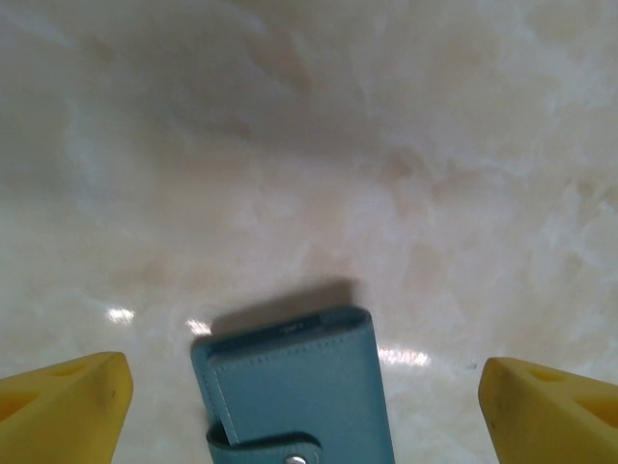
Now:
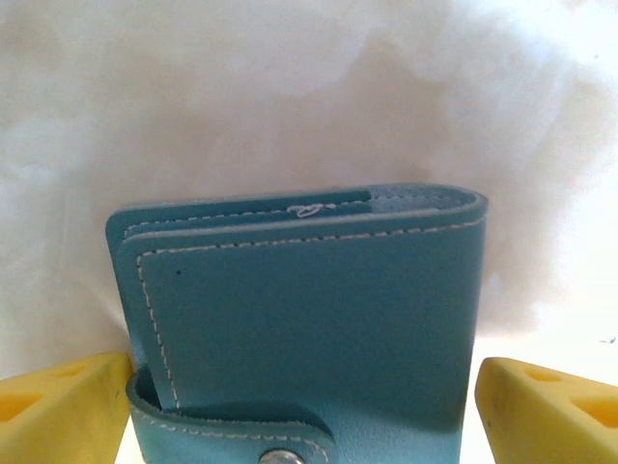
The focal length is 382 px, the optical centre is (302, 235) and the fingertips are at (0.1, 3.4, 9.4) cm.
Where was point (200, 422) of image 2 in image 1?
[250, 448]
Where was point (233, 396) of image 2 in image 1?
[267, 432]
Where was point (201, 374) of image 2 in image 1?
[249, 424]
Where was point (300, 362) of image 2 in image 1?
[297, 411]
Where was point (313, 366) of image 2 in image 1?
[303, 412]
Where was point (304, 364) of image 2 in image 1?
[299, 412]
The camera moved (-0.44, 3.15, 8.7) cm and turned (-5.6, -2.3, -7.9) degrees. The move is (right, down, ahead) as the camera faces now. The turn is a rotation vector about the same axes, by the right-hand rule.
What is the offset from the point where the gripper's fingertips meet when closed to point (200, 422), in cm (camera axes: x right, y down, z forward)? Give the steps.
In image 1: (250, 448)
Lens distortion: small
With the camera's turn undone = (250, 448) rotated by (5.6, 2.3, 7.9) degrees = (243, 393)
Shift in x = 243 - 200 = 43 px
Pixels from centre = 243 - 302 = -59 px
Depth = (focal length × move right - pixels from centre × move ahead) / shift = (382 × (-0.44) - (-59) × 8.7) / 43 = (-168.08 - (-513.3)) / 43 = 345.22 / 43 = 8.0 cm
Right of the camera = (x - centre x) × depth / focal length = (200 - 302) × 8.0 / 382 = -2.1 cm
Down from the camera = (y - centre y) × depth / focal length = (422 - 235) × 8.0 / 382 = 3.9 cm
Offset = (right, down, depth) - fingertips = (-2.1, 3.9, 8.0) - (0.1, 3.4, 9.4) = (-2.2, 0.5, -1.4) cm
Between the fingers? maybe
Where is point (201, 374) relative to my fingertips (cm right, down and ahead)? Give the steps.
In image 1: (249, 424)
Lens distortion: small
With the camera's turn undone = (249, 424) rotated by (5.6, 2.3, 7.9) degrees = (245, 371)
Shift in x = 245 - 201 = 44 px
Pixels from centre = 245 - 302 = -57 px
Depth = (focal length × move right - pixels from centre × move ahead) / shift = (382 × (-0.44) - (-57) × 8.7) / 44 = (-168.08 - (-495.9)) / 44 = 327.82 / 44 = 7.5 cm
Right of the camera = (x - centre x) × depth / focal length = (201 - 302) × 7.5 / 382 = -2.0 cm
Down from the camera = (y - centre y) × depth / focal length = (374 - 235) × 7.5 / 382 = 2.7 cm
Offset = (right, down, depth) - fingertips = (-2.0, 2.7, 7.5) - (0.1, 3.4, 9.4) = (-2.1, -0.7, -1.9) cm
Between the fingers? maybe
